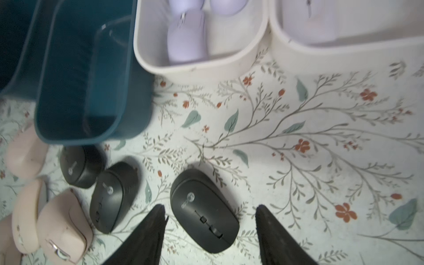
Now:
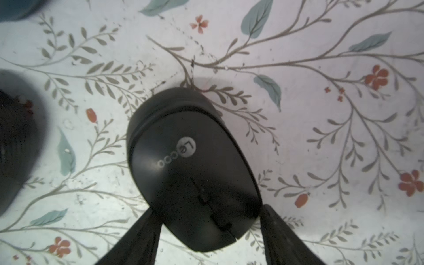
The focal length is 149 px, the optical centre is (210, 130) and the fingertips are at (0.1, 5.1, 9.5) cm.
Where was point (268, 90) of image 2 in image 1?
[240, 157]
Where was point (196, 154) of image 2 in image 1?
[195, 200]
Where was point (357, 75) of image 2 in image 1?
[290, 145]
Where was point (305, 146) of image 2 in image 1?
[266, 187]
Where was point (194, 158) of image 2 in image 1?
[194, 201]
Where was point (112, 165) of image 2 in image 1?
[167, 198]
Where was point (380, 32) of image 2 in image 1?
[298, 121]
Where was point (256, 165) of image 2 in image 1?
[238, 199]
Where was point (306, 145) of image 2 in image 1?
[266, 187]
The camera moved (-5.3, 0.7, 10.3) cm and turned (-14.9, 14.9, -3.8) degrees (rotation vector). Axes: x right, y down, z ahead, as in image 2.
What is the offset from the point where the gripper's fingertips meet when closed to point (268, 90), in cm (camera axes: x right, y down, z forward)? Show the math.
Same point in image 1: (240, 157)
Lens distortion: small
Without the rotation = (240, 157) rotated by (14.9, -14.9, 3.8) degrees = (200, 118)
Parallax in x = 200 − 268 = -68 px
Pixels from centre = 200 − 210 = -10 px
Depth = (focal length × move right − pixels from centre × move ahead) ÷ parallax = (149 × (-5.3) − (-10) × 10.3) ÷ (-68) = (-789.7 − (-103)) ÷ (-68) = -686.7 ÷ (-68) = 10.1 cm
Right of the camera ≈ 3.9 cm
Down from the camera ≈ -2.5 cm
Offset = (right, down, depth) − fingertips = (3.9, -2.5, 10.1) − (0.1, 5.1, 9.5) = (3.8, -7.6, 0.6) cm
Is that point where the fingertips would close? no
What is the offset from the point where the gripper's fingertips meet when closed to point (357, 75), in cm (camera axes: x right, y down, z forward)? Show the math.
Same point in image 1: (290, 145)
Lens distortion: small
Without the rotation = (290, 145) rotated by (14.9, -14.9, 3.8) degrees = (246, 110)
Parallax in x = 246 − 357 = -111 px
Pixels from centre = 246 − 210 = 36 px
Depth = (focal length × move right − pixels from centre × move ahead) ÷ parallax = (149 × (-5.3) − 36 × 10.3) ÷ (-111) = (-789.7 − 370.8) ÷ (-111) = -1160.5 ÷ (-111) = 10.5 cm
Right of the camera ≈ 10.5 cm
Down from the camera ≈ -3.6 cm
Offset = (right, down, depth) − fingertips = (10.5, -3.6, 10.5) − (0.1, 5.1, 9.5) = (10.4, -8.7, 1.0) cm
Is that point where the fingertips would close? no
